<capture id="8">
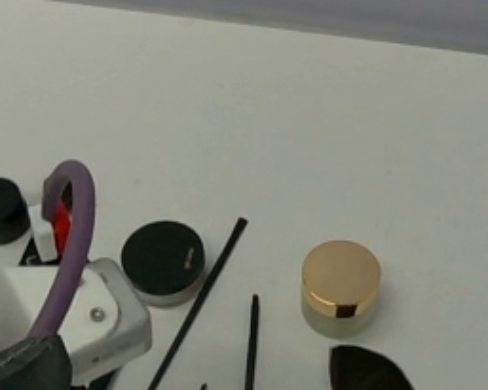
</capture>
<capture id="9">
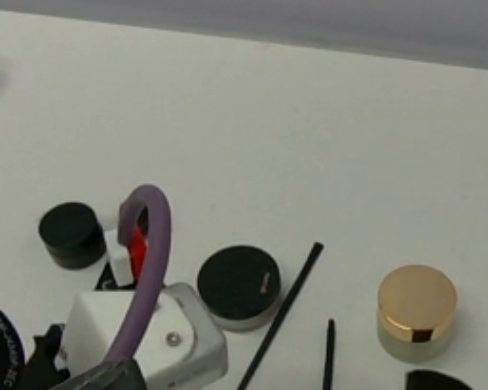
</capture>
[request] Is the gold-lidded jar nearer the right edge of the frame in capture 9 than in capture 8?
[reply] yes
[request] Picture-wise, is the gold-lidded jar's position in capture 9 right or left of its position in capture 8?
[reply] right
